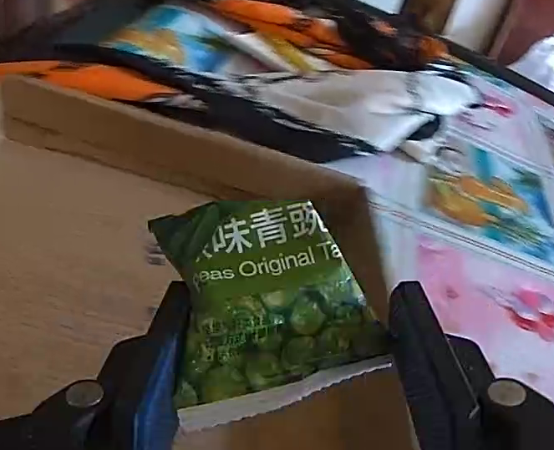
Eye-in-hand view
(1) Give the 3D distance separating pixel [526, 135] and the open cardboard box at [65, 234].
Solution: Approximately 44.8 cm.
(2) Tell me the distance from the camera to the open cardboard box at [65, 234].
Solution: Approximately 22.4 cm.
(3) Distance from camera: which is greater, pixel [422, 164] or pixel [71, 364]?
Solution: Pixel [422, 164], by depth.
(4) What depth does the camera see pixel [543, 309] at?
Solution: Maybe 30.5 cm.
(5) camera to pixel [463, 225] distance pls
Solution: I'd say 34.1 cm.
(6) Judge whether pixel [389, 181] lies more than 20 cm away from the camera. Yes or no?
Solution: Yes
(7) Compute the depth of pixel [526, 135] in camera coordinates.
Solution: I'd estimate 48.1 cm.
